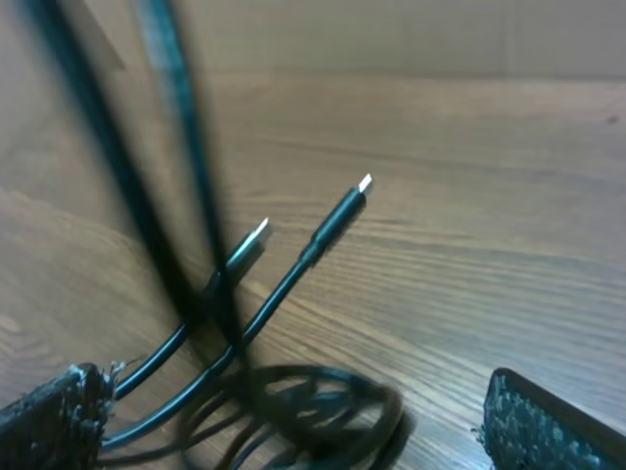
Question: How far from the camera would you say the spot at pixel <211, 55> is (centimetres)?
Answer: 78.0

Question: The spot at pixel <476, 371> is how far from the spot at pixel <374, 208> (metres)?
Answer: 0.200

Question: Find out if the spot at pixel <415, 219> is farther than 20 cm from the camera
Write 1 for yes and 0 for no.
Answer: 1

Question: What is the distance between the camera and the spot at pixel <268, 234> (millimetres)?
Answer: 489

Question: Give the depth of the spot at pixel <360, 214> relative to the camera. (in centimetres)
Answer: 46.5

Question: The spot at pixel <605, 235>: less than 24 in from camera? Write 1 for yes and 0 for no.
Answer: 1

